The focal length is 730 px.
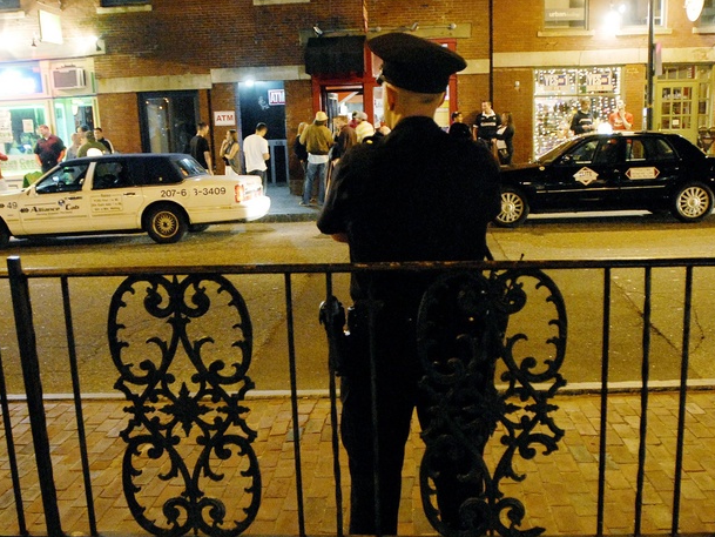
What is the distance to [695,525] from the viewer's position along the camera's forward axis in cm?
334

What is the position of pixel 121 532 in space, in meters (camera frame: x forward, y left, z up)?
(3.04, 0.98, -1.10)

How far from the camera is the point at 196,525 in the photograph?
2.84 meters

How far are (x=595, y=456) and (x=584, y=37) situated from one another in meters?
17.7

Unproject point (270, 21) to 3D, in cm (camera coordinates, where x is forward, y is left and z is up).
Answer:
(1981, 232, 660)

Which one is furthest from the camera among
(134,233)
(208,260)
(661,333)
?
(134,233)

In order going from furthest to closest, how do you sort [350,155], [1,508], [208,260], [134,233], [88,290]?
1. [134,233]
2. [208,260]
3. [88,290]
4. [1,508]
5. [350,155]

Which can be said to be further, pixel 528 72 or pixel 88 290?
pixel 528 72

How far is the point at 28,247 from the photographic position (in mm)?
13673

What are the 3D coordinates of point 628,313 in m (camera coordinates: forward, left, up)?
(7.33, -2.73, -0.45)

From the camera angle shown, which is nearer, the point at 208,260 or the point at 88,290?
the point at 88,290

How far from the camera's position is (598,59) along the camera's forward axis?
19516mm

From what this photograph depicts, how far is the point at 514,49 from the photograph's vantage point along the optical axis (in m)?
19.5

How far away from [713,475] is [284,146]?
18847 mm

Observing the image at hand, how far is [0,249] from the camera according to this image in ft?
43.9

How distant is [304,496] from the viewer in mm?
3713

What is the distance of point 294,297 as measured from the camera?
835cm

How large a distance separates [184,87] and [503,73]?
863cm

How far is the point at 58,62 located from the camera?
20.6 m

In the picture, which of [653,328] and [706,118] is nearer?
[653,328]

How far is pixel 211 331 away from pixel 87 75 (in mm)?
15572

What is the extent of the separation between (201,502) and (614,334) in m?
4.86

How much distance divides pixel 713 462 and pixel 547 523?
3.87ft
